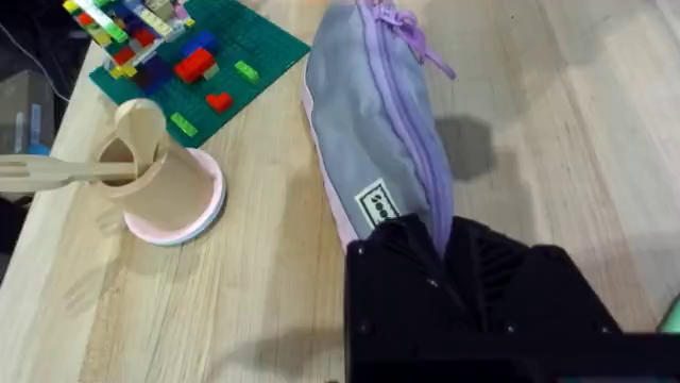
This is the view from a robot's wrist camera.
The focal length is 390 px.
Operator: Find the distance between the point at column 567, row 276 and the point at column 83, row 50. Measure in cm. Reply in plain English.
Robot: The point at column 567, row 276 and the point at column 83, row 50 are 211.5 centimetres apart.
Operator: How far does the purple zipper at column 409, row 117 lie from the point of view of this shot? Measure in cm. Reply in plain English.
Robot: The purple zipper at column 409, row 117 lies at roughly 19.8 centimetres from the camera.
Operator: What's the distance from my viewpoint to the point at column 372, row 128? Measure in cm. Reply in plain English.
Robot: The point at column 372, row 128 lies at roughly 20.3 centimetres from the camera.
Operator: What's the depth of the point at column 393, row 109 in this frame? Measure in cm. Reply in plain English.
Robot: The range from the camera to the point at column 393, row 109 is 20.0 centimetres.
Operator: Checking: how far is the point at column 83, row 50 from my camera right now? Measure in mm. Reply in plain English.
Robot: The point at column 83, row 50 is at a depth of 1728 millimetres.
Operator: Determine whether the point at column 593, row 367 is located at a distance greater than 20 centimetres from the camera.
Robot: no
